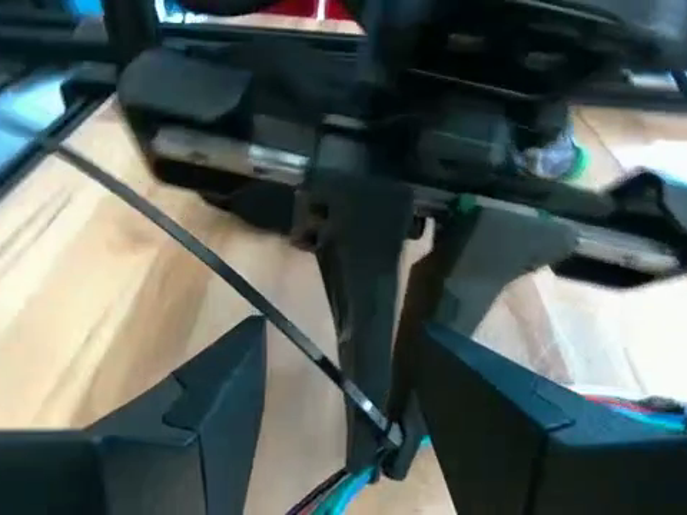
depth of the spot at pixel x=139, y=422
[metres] 0.057
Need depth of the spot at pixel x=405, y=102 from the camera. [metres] 0.132
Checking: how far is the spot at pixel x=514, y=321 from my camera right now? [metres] 0.202
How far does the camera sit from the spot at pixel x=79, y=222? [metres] 0.223
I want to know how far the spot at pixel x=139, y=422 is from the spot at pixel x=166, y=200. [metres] 0.205
